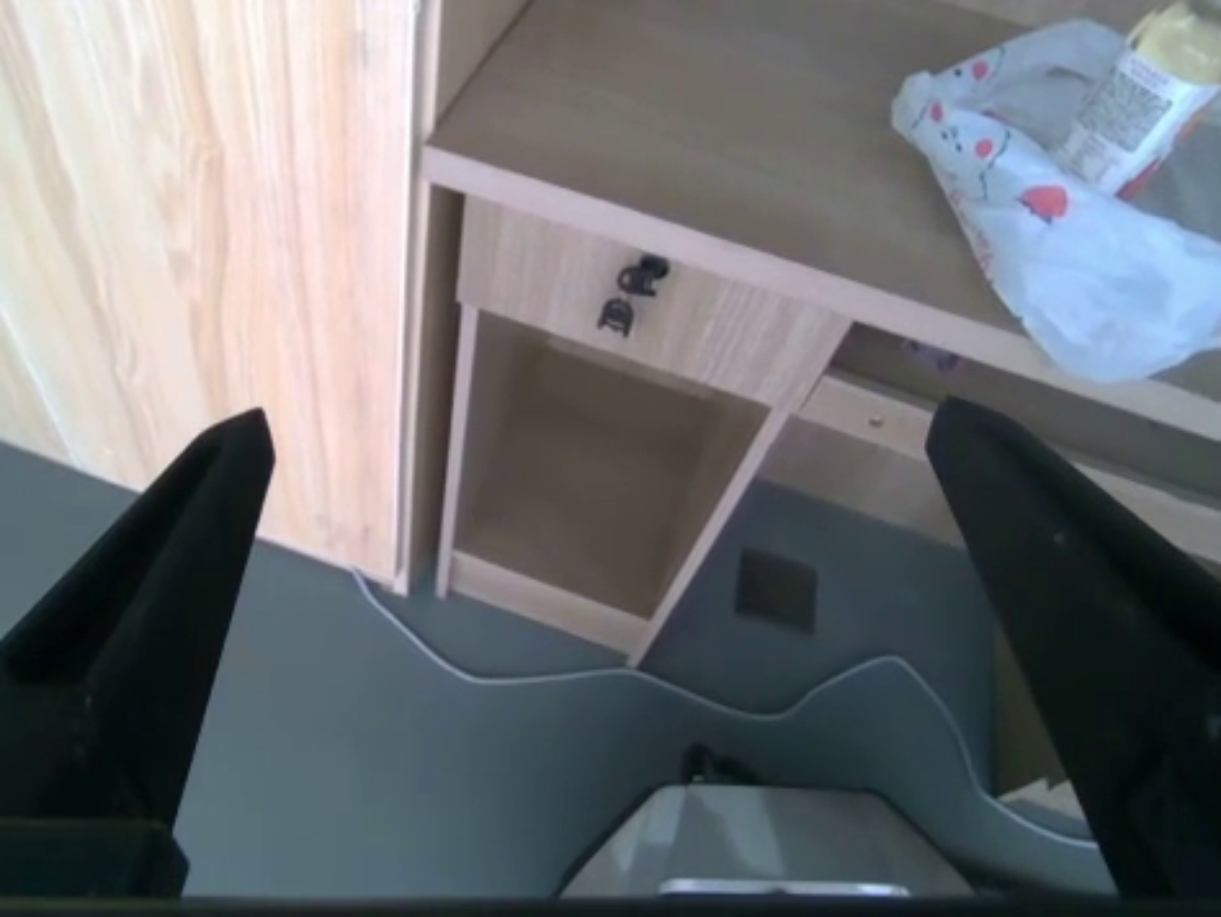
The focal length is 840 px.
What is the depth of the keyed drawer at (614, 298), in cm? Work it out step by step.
Real span ~ 26.1 cm
Endpoints: (463, 248), (796, 358)
Span in pixels = sqrt((796 - 463)**2 + (358 - 248)**2) = 351 px
Distance from the camera = focal length * real span / span in pixels = 840 * 26.1 / 351 = 62.5 cm
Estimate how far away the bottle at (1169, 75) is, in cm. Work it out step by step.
Real span ~ 6.1 cm
Endpoints: (1129, 42), (1204, 104)
Span in pixels = sqrt((1204 - 1129)**2 + (104 - 42)**2) = 97 px
Distance from the camera = focal length * real span / span in pixels = 840 * 6.1 / 97 = 52.8 cm
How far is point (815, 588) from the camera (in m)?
1.169
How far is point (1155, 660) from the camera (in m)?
0.085
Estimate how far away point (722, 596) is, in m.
1.150
